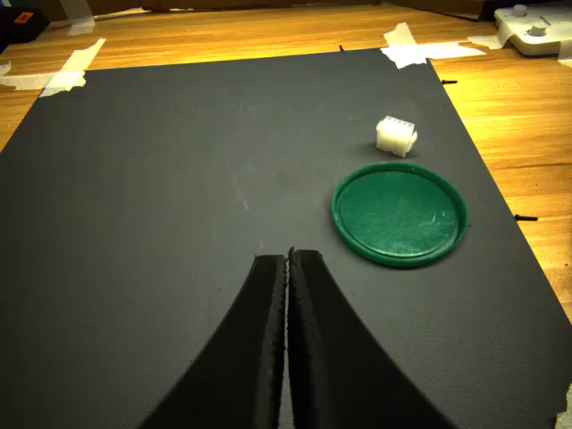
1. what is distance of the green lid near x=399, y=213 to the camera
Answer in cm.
That's 33.4 cm.
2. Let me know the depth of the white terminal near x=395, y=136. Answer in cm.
Approximately 36.9 cm.
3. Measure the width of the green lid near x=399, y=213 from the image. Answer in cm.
8.0 cm
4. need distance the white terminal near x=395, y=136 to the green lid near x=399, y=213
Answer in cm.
Just about 6.3 cm.
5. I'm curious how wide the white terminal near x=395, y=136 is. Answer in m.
0.027 m, roughly.
